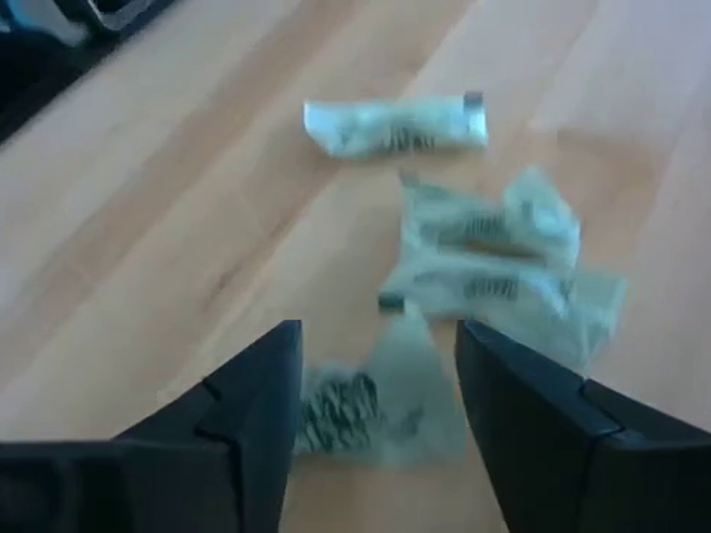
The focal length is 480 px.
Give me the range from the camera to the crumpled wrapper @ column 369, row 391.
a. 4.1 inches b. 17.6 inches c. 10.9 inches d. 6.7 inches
a.
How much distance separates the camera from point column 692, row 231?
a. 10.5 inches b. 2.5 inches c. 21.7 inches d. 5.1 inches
d.
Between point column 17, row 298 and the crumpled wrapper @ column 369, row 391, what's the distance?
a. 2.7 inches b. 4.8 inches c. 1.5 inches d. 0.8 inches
b.
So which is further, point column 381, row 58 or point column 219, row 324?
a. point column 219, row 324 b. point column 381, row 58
b.
